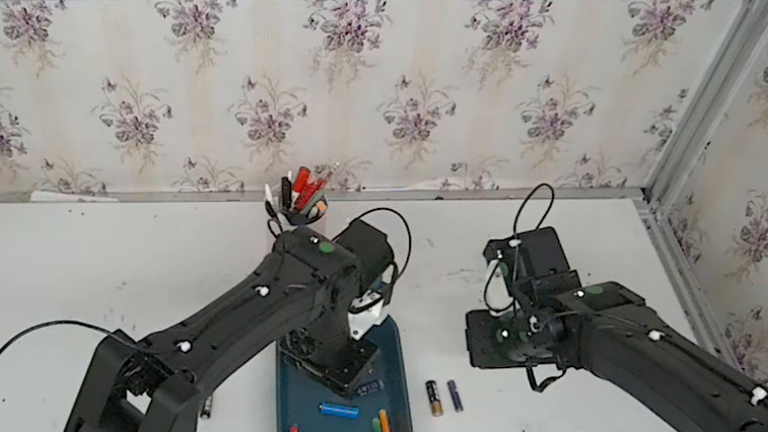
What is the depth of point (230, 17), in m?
1.04
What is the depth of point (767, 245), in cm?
103.4
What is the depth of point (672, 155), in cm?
120.3
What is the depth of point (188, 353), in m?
0.58
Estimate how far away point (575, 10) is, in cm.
102.9
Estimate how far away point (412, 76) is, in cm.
111.3
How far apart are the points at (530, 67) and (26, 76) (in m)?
0.75
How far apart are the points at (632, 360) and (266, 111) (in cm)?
71.6
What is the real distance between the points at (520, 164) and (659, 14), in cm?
30.3
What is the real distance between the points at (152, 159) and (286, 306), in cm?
64.0
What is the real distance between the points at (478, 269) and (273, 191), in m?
0.34
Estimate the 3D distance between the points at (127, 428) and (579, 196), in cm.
97.2
